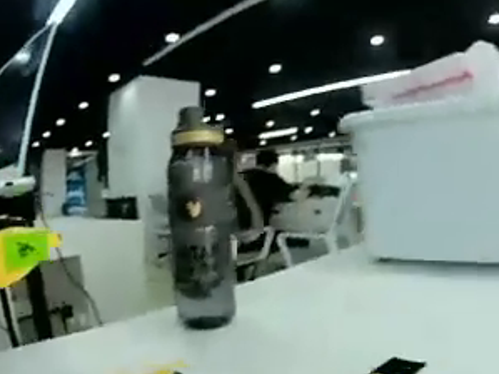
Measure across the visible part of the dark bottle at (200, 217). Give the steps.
Actual span ≈ 6.9 cm
Edge pixels: (170, 218), (234, 216)
Apparent span = √((234 - 170)² + (218 - 216)²) = 64 px
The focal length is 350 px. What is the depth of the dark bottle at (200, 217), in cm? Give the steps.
Distance = focal length · actual span / apparent span = 350 · 6.9 / 64 = 37.7 cm
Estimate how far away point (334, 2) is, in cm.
333.4
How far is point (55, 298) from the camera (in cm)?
150.0
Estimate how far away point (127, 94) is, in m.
4.340
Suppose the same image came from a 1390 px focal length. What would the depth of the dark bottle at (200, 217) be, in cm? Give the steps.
Distance = focal length · actual span / apparent span = 1390 · 6.9 / 64 = 149.9 cm
